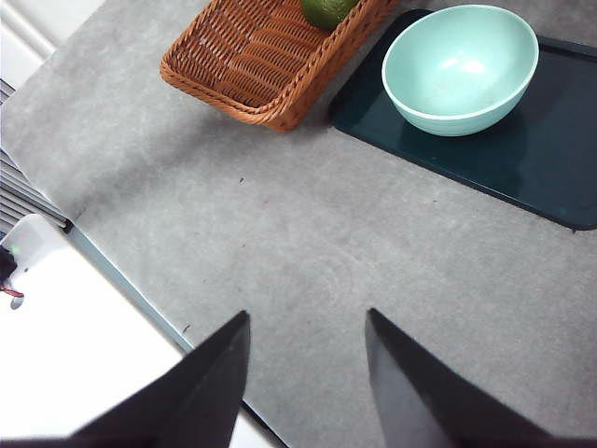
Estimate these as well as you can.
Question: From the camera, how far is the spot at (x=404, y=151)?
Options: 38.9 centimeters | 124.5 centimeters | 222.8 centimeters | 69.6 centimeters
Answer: 38.9 centimeters

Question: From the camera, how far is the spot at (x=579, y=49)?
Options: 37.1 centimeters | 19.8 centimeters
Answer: 37.1 centimeters

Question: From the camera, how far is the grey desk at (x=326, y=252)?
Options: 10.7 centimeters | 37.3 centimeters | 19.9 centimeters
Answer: 37.3 centimeters

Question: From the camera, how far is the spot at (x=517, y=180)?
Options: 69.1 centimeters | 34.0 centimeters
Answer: 34.0 centimeters

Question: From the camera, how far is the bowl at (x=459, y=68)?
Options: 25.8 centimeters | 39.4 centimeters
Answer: 39.4 centimeters

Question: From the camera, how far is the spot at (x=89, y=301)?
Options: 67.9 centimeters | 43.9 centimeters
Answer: 43.9 centimeters

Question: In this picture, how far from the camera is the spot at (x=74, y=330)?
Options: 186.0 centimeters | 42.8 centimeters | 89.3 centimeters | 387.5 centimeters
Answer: 42.8 centimeters

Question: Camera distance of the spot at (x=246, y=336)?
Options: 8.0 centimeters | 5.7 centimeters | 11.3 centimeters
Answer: 11.3 centimeters

